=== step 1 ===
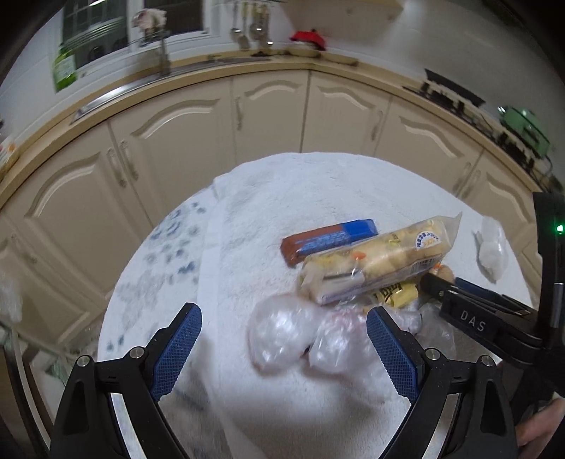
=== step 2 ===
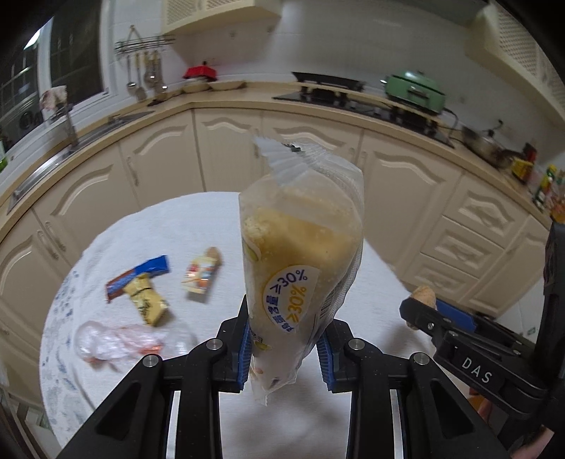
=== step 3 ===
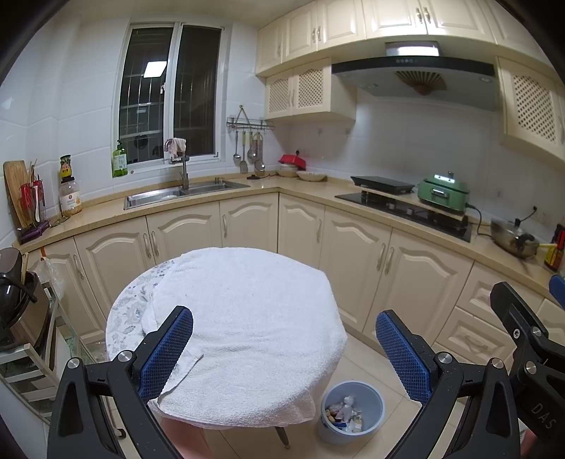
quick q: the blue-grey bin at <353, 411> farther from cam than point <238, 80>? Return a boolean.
False

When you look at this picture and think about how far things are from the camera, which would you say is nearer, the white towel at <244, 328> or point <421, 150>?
white towel at <244, 328>

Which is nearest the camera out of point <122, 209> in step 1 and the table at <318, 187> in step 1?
table at <318, 187> in step 1

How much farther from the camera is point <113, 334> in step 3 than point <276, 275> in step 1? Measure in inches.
3.8

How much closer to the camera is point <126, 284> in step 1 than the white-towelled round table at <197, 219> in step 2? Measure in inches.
6.9

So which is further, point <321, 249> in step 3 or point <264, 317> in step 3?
point <321, 249> in step 3

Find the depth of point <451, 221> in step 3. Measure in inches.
34.8

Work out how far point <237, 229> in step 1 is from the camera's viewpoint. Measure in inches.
9.4

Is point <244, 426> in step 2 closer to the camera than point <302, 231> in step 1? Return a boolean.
True

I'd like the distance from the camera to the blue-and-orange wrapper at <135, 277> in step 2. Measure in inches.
10.4

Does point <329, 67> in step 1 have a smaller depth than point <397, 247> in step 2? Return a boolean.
True

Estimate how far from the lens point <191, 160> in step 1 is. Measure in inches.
27.2

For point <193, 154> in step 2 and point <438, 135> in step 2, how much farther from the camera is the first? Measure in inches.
12.8

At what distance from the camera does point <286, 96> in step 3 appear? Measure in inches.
60.2

